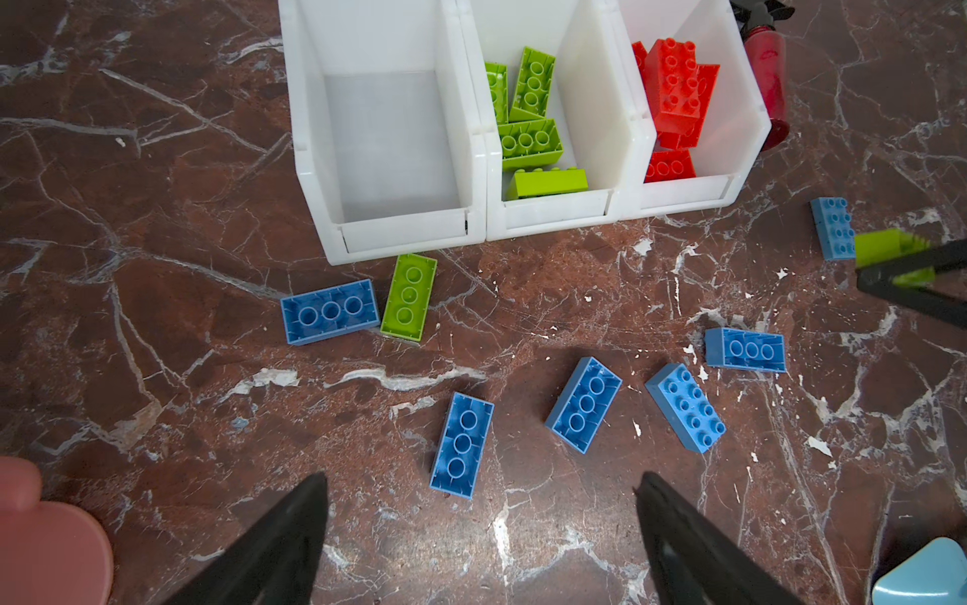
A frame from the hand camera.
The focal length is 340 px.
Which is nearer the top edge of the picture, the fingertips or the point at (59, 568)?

the fingertips

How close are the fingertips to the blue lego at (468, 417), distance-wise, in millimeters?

166 mm

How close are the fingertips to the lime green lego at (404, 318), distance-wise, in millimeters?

190 mm

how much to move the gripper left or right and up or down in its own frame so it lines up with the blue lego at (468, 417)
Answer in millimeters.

left: 7 mm; down: 101 mm

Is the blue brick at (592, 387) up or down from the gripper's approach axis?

down

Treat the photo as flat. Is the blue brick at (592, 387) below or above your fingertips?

above

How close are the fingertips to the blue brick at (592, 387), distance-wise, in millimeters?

208 mm

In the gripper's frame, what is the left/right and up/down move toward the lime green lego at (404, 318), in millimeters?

left: 58 mm; down: 45 mm

